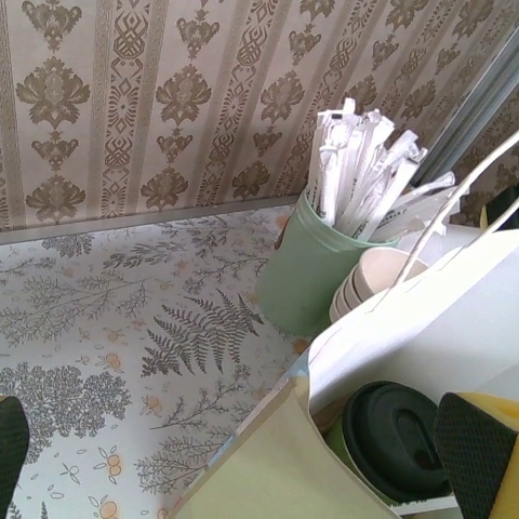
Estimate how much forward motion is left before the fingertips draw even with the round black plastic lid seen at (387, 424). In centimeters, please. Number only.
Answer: 14.7
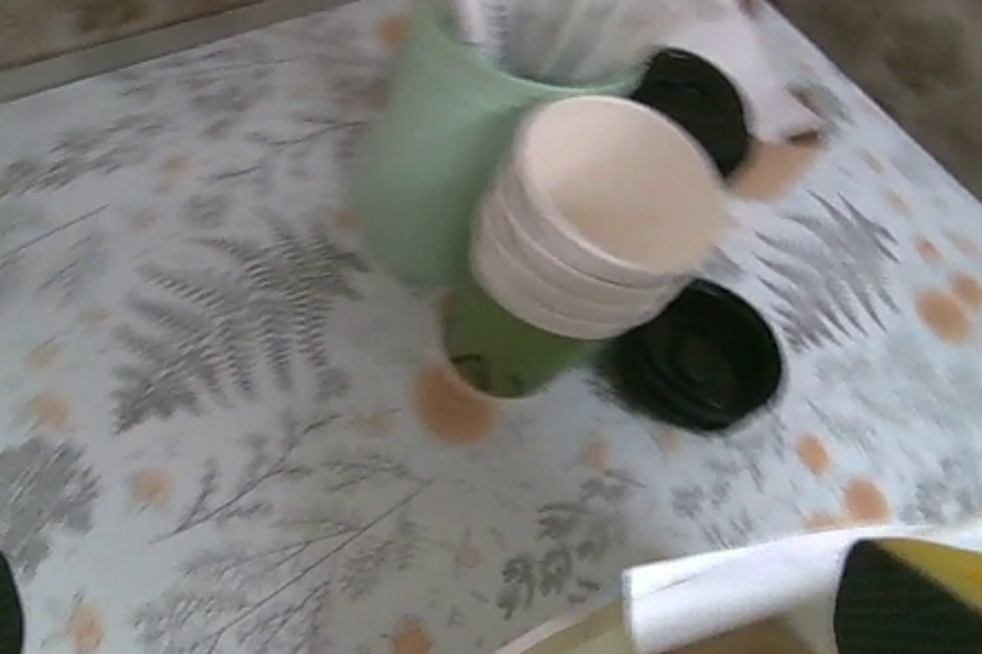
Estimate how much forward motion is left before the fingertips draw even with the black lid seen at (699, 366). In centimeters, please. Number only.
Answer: 33.6
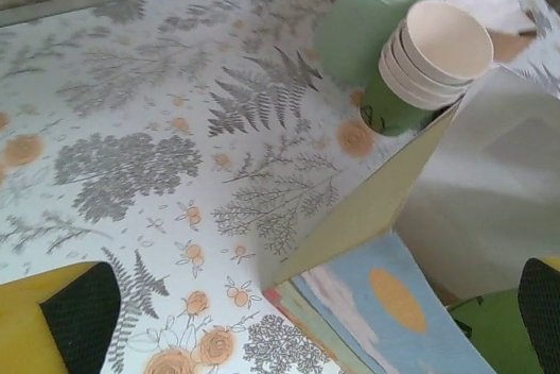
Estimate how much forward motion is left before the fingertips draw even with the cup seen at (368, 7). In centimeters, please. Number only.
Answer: 35.0
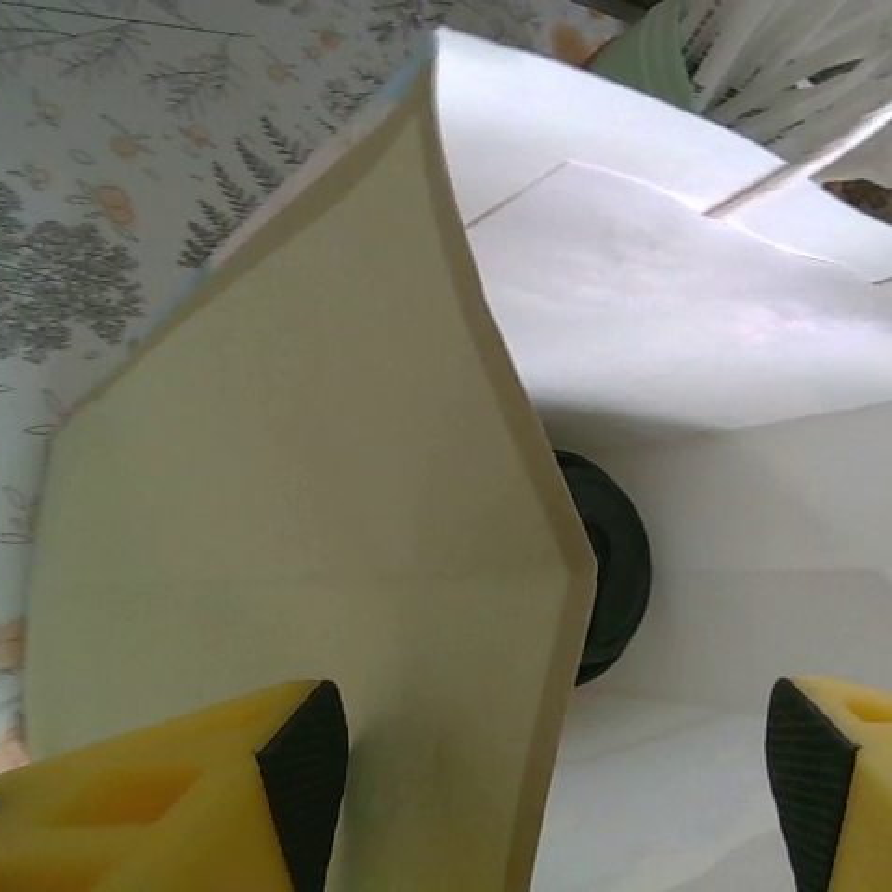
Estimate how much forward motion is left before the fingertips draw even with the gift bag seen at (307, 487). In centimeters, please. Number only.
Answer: 3.2
